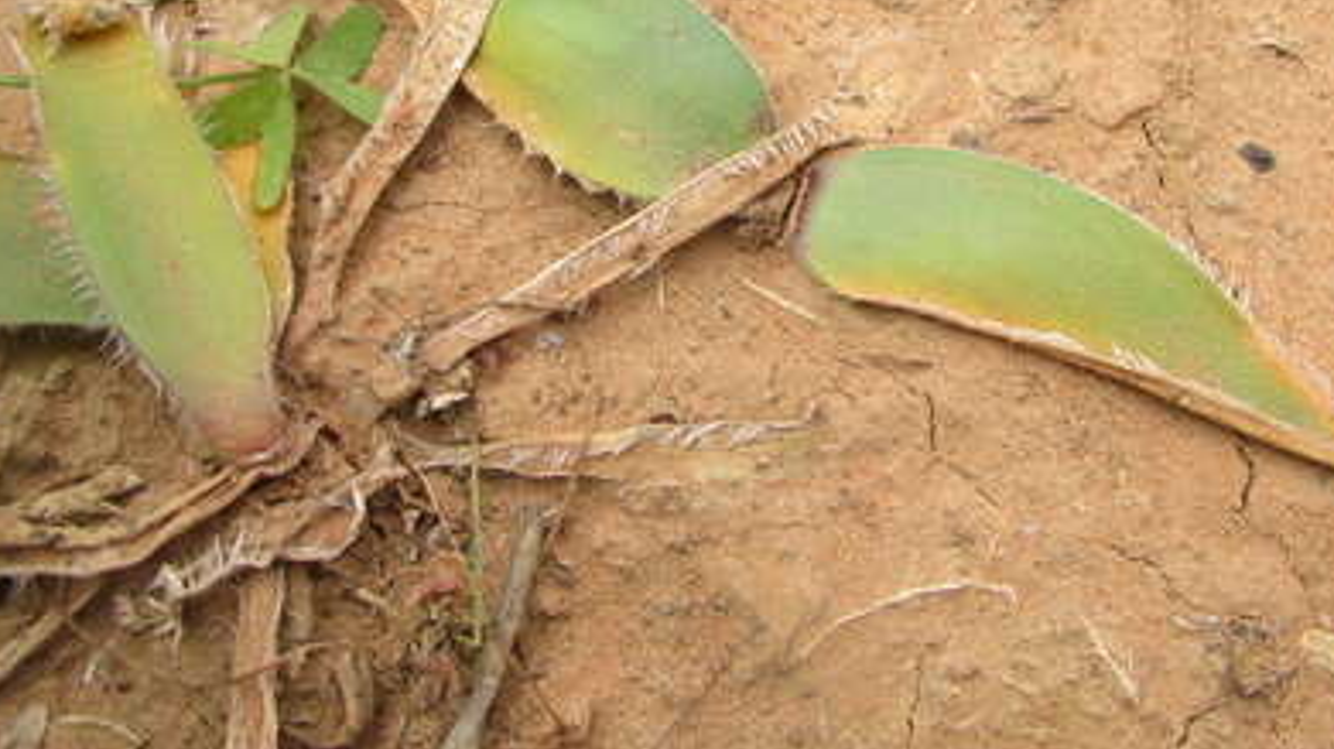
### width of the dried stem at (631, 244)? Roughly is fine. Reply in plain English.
It measures about 8 mm.

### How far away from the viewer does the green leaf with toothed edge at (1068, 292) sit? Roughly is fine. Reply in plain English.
The camera is 236 mm from the green leaf with toothed edge at (1068, 292).

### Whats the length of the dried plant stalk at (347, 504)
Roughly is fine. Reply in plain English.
Around 96 mm long.

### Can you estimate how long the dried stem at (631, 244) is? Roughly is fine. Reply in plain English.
That's around 80 mm.

